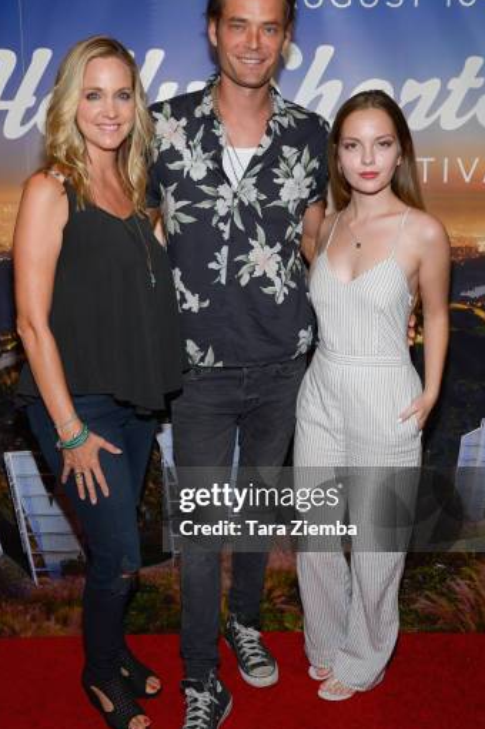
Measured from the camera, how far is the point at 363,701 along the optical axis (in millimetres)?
2364

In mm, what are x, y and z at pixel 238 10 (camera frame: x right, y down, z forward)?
(-9, -865, 2023)

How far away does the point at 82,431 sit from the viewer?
6.16ft

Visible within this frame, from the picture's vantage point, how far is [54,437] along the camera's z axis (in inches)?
76.2

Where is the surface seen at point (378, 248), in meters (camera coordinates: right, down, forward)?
(0.34, -0.29, 2.06)

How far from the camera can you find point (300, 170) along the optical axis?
219 centimetres

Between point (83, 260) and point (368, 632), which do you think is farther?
point (368, 632)

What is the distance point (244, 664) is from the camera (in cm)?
248

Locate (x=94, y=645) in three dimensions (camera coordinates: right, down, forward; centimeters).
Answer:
(-39, 74, 217)

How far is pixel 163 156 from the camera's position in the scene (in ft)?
6.89

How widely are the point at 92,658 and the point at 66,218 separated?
1.17 meters

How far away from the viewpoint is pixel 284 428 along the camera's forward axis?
2.31 metres

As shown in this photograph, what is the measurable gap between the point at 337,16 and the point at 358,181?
0.77 m

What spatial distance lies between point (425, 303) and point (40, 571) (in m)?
1.63

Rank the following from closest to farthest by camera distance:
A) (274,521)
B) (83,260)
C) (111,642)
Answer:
(83,260) → (111,642) → (274,521)

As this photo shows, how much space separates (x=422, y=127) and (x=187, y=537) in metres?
1.45

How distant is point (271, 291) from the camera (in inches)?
84.9

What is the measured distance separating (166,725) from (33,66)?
1976 mm

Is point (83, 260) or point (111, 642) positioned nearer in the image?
point (83, 260)

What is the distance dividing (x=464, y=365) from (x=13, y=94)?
1.67 metres

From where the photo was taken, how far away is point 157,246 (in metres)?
2.02

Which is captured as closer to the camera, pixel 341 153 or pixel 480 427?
pixel 341 153

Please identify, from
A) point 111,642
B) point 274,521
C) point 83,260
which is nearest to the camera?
point 83,260
